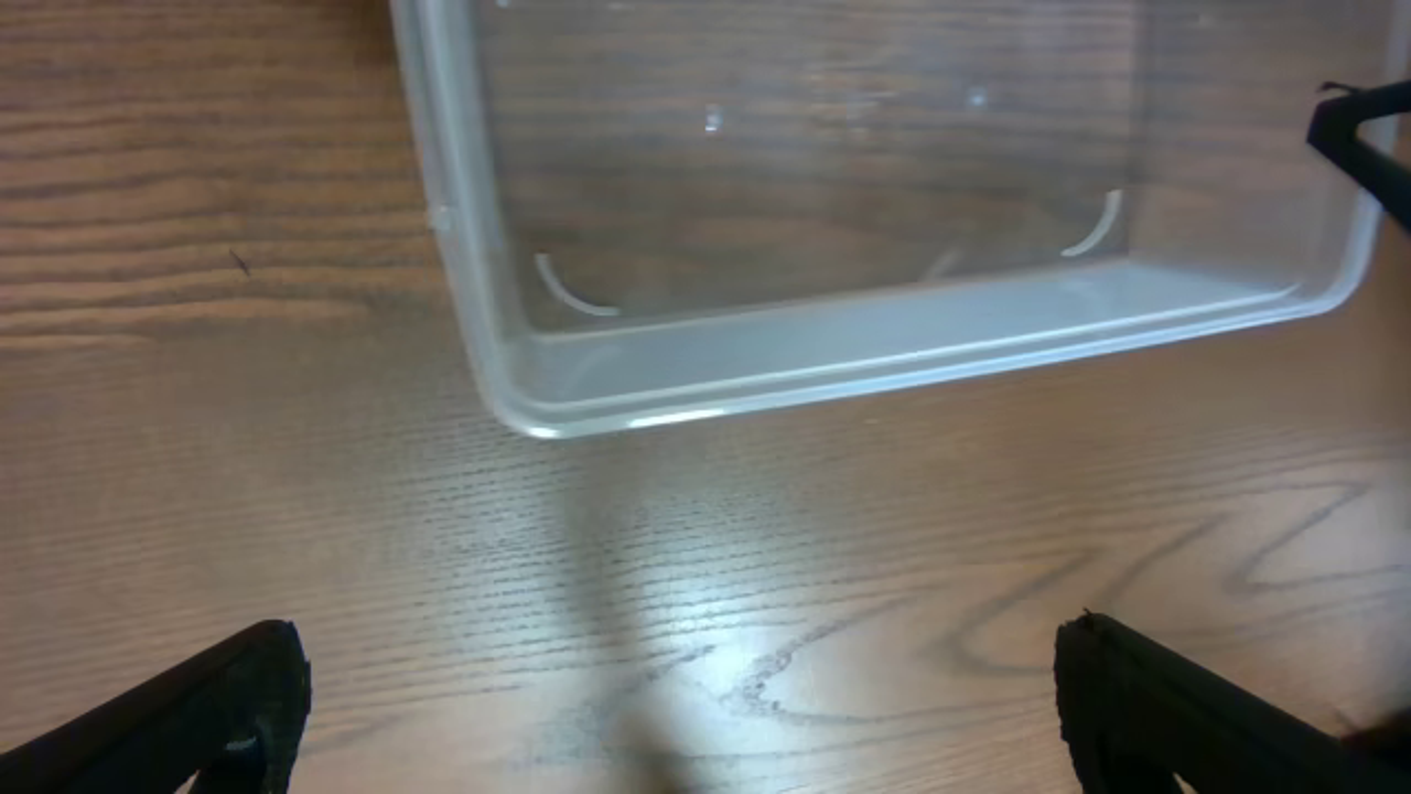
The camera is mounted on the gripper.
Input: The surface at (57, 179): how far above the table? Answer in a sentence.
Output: Its height is 0.0 cm.
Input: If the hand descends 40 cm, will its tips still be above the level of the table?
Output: no
